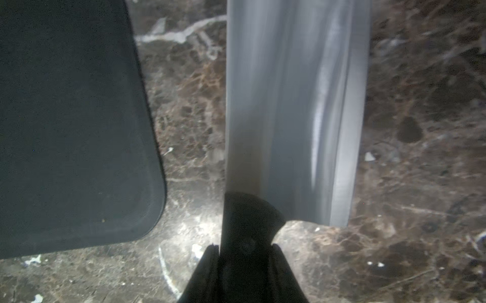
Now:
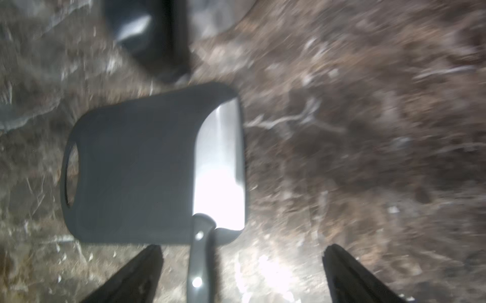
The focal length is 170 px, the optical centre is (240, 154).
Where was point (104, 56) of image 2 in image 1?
out of view
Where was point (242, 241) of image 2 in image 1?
[162, 228]
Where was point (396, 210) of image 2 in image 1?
[371, 158]
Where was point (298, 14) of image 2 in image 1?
out of view
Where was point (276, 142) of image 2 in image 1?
[193, 68]
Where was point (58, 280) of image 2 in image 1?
out of view
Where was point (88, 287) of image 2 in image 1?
out of view
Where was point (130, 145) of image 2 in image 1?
out of view
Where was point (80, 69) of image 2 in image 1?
out of view
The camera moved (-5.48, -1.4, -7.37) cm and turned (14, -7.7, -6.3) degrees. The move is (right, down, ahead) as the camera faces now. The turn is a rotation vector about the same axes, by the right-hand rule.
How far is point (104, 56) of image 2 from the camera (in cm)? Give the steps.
Same point in image 1: out of view, so can't triangulate
Depth by eye ≈ 26.8 cm
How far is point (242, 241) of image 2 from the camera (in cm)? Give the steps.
Same point in image 1: (162, 228)
Lens distortion: small, but non-square pixels can throw off triangulation
Depth by eye ≈ 20.3 cm
